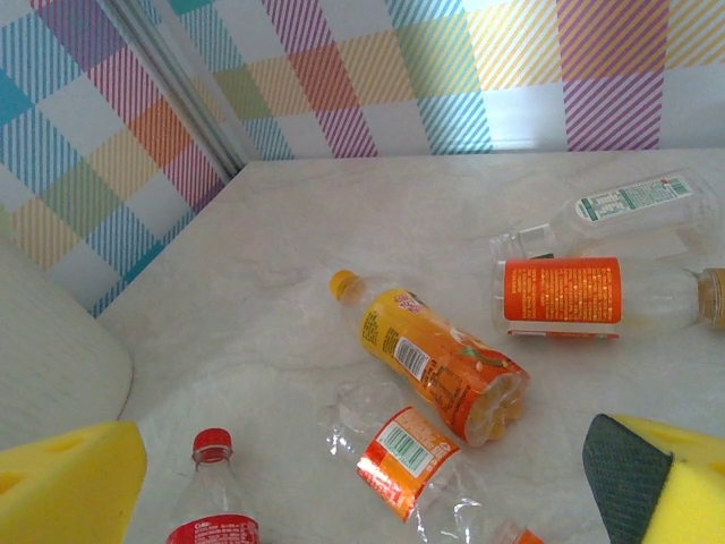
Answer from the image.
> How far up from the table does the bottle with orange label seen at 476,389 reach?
6.3 centimeters
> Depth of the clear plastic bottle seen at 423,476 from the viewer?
25.6 centimeters
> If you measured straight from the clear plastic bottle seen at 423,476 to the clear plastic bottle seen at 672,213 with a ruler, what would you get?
26.1 centimeters
